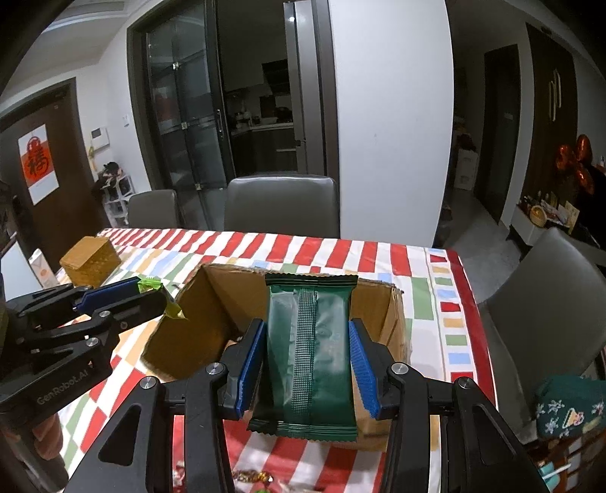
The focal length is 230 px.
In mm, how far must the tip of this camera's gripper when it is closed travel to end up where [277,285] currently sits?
29

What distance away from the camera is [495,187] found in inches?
78.51

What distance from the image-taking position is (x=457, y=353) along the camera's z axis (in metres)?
0.293

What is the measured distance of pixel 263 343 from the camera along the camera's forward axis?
107mm

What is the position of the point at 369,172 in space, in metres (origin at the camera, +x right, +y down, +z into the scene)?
(0.333, -0.473, 1.150)

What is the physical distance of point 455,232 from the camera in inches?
73.25

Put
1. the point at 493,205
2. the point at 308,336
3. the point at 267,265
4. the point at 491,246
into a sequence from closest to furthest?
the point at 308,336
the point at 267,265
the point at 491,246
the point at 493,205

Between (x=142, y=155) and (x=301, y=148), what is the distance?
1.311 metres

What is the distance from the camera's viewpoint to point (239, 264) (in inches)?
20.34

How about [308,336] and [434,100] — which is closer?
[308,336]

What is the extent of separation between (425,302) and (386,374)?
1.199ft

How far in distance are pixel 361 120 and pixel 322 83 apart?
27.1cm

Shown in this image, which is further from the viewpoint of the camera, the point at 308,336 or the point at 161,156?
the point at 161,156

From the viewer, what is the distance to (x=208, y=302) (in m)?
0.284

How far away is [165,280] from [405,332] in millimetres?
523

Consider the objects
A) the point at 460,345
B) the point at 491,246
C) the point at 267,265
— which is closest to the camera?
the point at 460,345

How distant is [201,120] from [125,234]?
102.1cm

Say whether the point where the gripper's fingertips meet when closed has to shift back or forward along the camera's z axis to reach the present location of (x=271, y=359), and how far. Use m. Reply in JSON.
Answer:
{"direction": "back", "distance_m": 0.022}

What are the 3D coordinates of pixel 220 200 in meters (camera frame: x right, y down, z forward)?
(-0.682, -0.484, 1.717)

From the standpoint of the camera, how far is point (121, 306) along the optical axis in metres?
0.101

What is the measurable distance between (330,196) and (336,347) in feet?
1.892

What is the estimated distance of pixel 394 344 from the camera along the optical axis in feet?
0.645

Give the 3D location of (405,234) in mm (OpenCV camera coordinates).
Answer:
(597, -163, 1312)

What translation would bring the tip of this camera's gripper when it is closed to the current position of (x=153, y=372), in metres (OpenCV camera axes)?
(-0.139, 0.063, 0.030)

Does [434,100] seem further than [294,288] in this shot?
Yes

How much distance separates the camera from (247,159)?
321.7 centimetres

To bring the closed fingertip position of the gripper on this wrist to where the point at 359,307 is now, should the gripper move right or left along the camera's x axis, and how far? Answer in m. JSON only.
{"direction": "right", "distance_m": 0.058}
